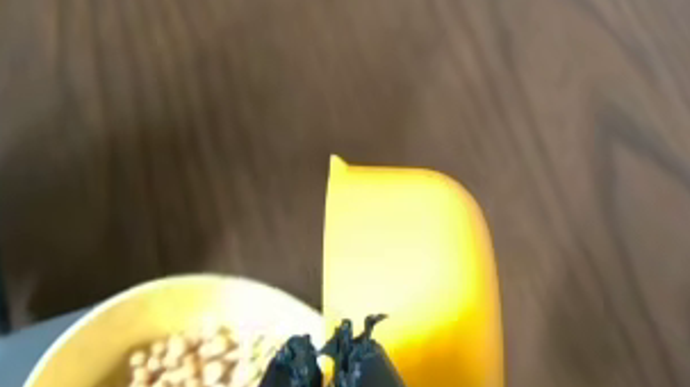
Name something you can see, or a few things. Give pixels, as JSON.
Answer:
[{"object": "scoop", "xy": [431, 285]}]

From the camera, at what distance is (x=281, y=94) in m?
0.365

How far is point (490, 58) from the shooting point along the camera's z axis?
0.387m

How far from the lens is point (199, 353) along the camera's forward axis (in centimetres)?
26.7

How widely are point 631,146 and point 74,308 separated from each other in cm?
27.8

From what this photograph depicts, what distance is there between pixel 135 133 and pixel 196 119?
30 millimetres

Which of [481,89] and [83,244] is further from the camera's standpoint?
[481,89]

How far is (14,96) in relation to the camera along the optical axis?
0.347 metres

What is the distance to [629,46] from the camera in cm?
39.9

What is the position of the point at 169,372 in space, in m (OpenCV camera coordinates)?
(-0.063, 0.063, 0.265)

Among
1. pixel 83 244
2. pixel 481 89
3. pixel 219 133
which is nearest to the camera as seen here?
pixel 83 244

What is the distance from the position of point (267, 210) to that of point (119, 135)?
0.263 feet

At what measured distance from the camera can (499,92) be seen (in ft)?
1.247

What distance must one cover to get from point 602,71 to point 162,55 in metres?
0.228

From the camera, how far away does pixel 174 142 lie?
1.146 ft

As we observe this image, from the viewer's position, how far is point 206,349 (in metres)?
0.266

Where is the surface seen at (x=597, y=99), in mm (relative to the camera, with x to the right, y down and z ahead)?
(129, -49, 385)

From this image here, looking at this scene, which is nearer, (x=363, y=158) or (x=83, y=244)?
(x=83, y=244)
